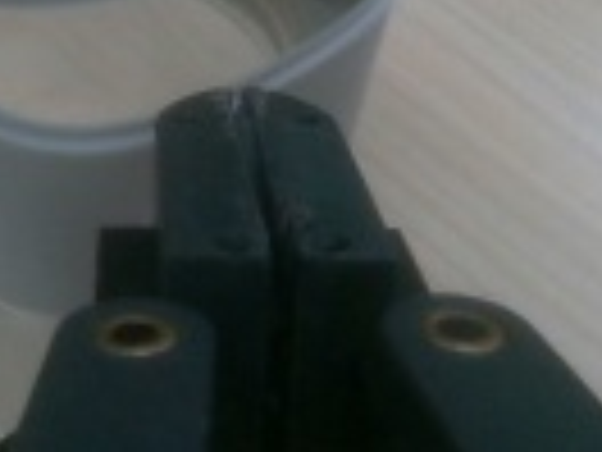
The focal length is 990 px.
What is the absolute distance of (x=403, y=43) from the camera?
0.931 feet

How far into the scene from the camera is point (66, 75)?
9.87 inches

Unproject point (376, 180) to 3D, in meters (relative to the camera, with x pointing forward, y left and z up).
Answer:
(0.250, -0.017, 0.012)

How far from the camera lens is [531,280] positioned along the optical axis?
241 mm

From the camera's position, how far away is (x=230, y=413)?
81 mm

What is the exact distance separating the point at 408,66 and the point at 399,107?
0.056 ft

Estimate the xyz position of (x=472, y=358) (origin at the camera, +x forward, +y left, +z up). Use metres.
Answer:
(0.072, -0.011, -0.009)

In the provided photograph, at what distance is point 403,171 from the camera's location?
0.254 m

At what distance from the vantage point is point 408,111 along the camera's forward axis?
0.875 ft

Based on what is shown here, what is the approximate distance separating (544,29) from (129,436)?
0.856 feet

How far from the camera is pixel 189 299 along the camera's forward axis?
3.12 inches

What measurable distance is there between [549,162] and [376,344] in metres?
0.200

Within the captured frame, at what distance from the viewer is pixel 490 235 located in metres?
0.246

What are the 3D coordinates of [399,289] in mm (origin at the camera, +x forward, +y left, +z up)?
(81, -7, -5)

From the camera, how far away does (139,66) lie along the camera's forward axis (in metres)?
0.258
